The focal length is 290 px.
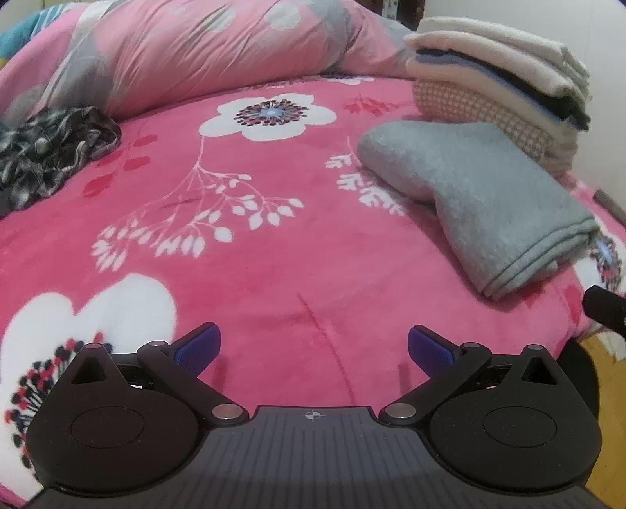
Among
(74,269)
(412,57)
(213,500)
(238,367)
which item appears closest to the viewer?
(213,500)

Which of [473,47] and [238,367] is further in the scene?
[473,47]

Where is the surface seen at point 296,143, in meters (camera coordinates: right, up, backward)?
(-0.025, 0.162, -0.390)

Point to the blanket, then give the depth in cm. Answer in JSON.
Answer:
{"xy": [274, 274], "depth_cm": 21.7}

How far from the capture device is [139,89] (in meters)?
0.453

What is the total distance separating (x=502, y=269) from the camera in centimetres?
18.2

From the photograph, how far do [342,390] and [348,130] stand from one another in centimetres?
40.7

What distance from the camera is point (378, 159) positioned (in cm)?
29.4

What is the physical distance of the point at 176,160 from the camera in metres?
0.356

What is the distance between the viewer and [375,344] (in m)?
0.179

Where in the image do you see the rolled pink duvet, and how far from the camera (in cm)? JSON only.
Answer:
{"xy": [188, 51], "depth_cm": 45.6}

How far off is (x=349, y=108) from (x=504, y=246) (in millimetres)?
461

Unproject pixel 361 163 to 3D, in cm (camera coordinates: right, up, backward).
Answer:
(5.8, 11.9, -35.1)

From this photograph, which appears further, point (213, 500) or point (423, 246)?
point (423, 246)

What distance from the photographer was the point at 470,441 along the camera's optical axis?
0.047m

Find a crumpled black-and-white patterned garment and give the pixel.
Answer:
(47,153)

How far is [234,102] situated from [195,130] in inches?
5.45

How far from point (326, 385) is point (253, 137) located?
0.366 metres

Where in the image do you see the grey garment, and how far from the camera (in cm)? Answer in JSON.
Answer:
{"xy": [481, 196], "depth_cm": 20.9}

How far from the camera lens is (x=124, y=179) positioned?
1.075 ft

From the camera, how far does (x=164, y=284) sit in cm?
20.6
